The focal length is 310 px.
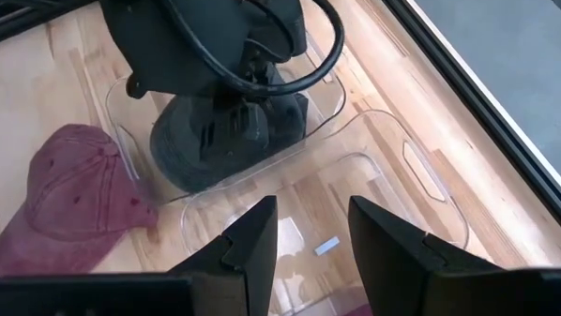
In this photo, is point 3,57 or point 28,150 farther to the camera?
point 3,57

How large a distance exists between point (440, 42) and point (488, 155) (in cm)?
18.0

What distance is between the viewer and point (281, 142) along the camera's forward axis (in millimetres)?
366

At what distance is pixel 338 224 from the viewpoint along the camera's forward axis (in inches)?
15.77

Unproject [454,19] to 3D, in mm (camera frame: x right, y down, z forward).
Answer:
(846, -676, 1431)

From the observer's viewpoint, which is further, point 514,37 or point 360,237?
point 514,37

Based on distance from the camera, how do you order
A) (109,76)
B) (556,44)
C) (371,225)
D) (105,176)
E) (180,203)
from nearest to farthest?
(371,225) → (105,176) → (180,203) → (109,76) → (556,44)

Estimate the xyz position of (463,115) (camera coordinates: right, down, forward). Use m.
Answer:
(0.265, -0.061, 0.427)

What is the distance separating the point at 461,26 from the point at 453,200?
1.39 meters

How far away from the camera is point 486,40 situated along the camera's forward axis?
1378mm

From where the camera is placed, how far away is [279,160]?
1.429 feet

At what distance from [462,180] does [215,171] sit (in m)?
0.33

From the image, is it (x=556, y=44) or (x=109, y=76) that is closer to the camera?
(x=109, y=76)

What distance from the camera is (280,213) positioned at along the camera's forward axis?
413mm

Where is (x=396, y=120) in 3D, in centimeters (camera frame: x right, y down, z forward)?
(16.9, -5.5, 43.5)

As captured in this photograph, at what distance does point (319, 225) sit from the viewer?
403 mm

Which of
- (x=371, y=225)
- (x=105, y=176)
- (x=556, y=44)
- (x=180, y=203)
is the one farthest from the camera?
(x=556, y=44)

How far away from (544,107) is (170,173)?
1.55 metres

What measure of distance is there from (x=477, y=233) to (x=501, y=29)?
4.802ft

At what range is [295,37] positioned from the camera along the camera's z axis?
233mm

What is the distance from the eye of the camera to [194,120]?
15.10 inches

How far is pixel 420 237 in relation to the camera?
2.79 inches

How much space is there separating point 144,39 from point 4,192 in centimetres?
49.2
